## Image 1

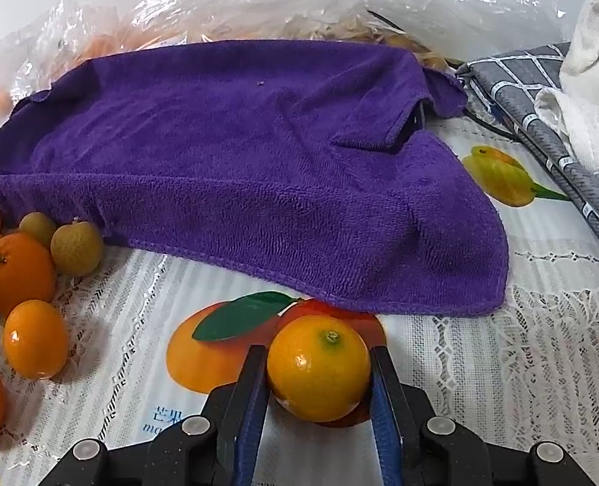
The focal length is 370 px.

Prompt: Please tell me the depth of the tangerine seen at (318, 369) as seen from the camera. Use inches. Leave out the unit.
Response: 3.8

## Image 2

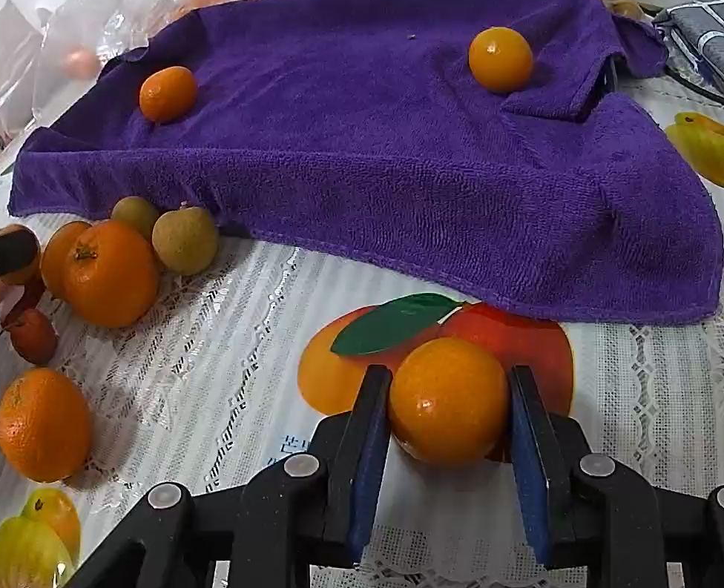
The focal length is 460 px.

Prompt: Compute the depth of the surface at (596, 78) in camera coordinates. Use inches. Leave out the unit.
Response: 6.6

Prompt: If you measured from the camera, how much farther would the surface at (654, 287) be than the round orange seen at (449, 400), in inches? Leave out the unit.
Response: 0.8

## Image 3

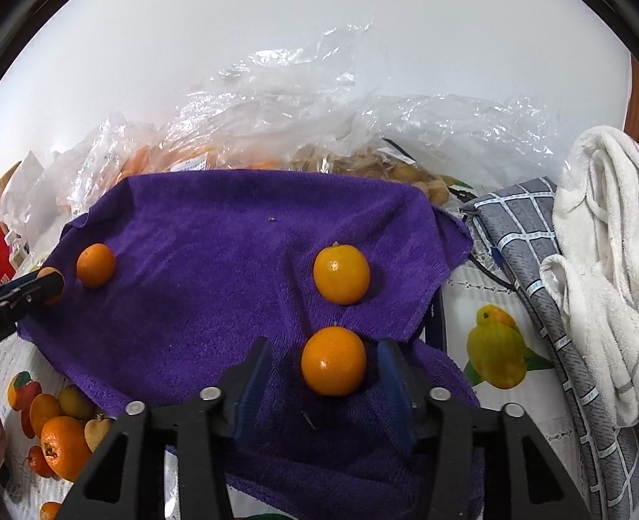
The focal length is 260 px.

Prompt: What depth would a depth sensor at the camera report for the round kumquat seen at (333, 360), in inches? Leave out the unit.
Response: 4.1

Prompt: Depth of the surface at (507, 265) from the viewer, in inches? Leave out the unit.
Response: 6.5

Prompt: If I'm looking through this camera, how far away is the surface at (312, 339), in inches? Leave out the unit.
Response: 4.6

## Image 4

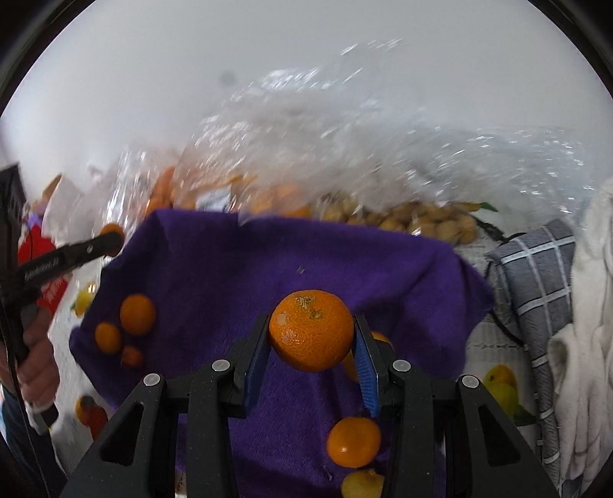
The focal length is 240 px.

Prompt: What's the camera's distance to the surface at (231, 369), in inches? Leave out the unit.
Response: 2.9

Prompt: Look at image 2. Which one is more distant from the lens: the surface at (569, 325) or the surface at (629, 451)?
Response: surface at (569, 325)

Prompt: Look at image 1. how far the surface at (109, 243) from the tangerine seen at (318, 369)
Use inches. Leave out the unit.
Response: 5.3

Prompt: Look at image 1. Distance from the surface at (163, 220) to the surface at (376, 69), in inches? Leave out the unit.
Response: 7.9

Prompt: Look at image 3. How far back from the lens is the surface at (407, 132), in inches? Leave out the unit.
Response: 7.1

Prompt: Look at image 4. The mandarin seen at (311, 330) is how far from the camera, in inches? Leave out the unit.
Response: 3.8

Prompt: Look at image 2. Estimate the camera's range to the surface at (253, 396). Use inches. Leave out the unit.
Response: 5.5

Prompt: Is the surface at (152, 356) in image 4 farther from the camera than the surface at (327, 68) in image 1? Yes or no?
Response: no

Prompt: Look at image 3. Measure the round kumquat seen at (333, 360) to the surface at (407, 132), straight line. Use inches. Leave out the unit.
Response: 6.8

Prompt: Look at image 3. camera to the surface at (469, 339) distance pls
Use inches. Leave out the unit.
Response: 5.5

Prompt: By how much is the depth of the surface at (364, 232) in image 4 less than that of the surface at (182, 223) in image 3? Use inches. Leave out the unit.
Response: 1.7

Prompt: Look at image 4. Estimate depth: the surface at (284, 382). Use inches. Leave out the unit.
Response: 5.7

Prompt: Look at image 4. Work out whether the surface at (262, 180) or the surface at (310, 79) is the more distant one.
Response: surface at (262, 180)

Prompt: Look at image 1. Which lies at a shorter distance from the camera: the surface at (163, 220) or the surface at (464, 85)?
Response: surface at (163, 220)

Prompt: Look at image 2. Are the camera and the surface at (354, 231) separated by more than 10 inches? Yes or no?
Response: no

